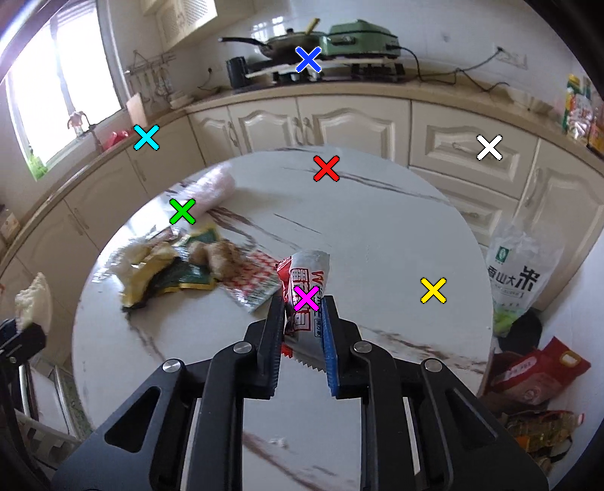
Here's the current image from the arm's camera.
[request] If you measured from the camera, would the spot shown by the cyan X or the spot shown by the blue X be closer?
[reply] the spot shown by the blue X
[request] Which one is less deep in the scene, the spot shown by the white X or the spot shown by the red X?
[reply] the spot shown by the red X
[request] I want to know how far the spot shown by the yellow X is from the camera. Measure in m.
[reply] around 0.189 m
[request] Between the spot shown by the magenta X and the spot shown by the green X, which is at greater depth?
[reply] the spot shown by the green X
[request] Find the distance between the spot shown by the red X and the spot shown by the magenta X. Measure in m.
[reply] around 0.319 m
